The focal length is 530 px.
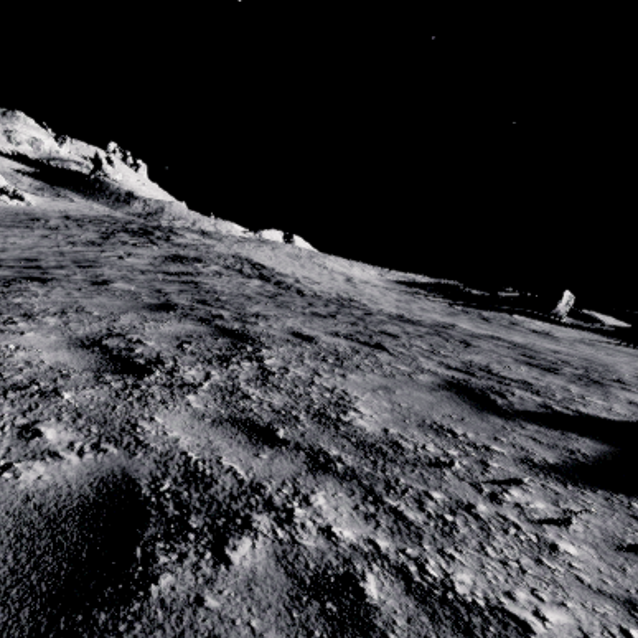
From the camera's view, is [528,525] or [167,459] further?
[528,525]

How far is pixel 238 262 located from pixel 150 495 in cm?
2346

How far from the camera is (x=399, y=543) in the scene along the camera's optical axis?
6.29 feet

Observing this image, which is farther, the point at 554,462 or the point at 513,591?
the point at 554,462

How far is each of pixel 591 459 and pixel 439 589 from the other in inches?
94.4

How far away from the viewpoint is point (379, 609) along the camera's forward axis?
4.90 feet

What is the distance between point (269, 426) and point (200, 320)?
367cm

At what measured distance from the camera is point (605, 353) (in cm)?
2128

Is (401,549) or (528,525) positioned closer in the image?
(401,549)

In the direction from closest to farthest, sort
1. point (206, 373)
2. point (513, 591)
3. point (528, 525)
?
point (513, 591) → point (528, 525) → point (206, 373)

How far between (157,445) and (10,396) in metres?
0.88

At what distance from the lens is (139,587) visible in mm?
1327

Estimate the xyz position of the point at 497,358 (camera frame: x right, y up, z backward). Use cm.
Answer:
(281, -68, -881)

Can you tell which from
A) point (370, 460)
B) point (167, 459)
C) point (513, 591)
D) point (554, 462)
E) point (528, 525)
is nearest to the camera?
point (513, 591)

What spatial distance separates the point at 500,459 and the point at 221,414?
1678 mm

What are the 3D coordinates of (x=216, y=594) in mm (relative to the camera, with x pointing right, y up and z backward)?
(-284, -764, -1380)

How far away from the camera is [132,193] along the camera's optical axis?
59386mm

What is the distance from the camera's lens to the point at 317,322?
8965mm

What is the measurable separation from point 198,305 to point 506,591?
6.78 metres

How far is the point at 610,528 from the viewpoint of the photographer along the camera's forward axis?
251 centimetres

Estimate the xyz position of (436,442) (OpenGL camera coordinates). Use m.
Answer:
(0.71, -0.77, -3.29)

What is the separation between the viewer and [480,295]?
4366 cm

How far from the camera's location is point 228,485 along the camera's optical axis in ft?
6.79
